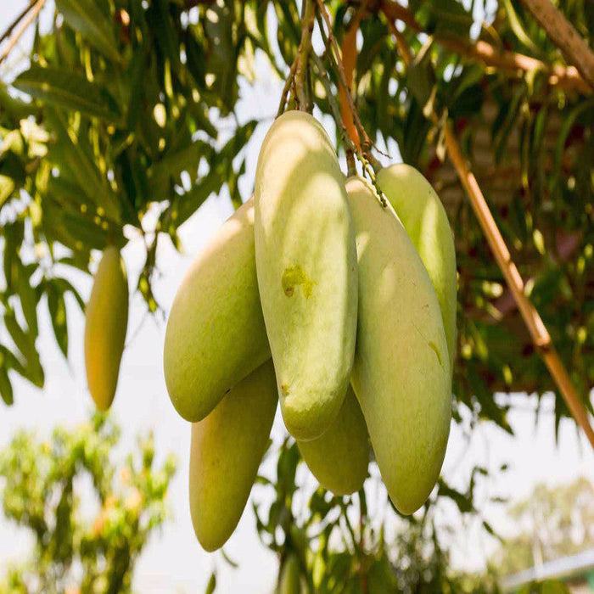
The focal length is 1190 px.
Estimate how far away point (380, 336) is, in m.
0.579
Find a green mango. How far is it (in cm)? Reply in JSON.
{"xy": [400, 353], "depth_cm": 57.0}
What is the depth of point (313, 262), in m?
0.570
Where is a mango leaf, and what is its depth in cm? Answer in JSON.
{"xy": [81, 166], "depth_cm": 98.7}
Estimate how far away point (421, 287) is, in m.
0.589
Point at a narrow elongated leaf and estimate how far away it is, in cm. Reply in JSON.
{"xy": [67, 92], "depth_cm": 96.1}
